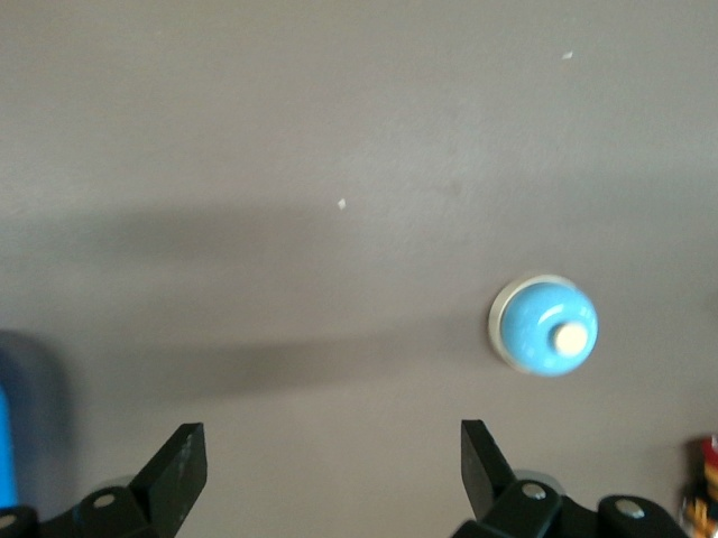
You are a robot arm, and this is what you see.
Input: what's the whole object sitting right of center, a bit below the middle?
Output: a round blue bell-like thing with a white knob
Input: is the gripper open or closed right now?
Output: open
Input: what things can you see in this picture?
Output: blue bell-like thing, part of something blue, part of something colourful, black gripper fingers
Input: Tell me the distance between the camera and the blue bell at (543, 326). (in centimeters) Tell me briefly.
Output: About 25.4 cm from the camera.
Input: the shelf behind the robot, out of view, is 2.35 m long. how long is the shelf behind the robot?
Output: 2.35 m
